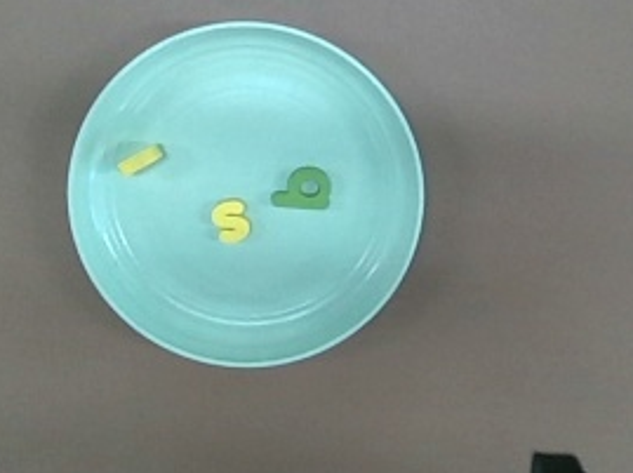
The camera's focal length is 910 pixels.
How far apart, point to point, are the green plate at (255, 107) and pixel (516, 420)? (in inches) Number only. 10.0
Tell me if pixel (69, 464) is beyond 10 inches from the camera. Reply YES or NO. YES
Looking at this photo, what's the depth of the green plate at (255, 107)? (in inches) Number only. 20.4
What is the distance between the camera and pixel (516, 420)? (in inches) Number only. 22.8
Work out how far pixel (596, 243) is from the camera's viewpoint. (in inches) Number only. 21.6
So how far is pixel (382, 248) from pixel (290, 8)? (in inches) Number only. 5.8
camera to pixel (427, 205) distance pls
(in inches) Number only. 21.3
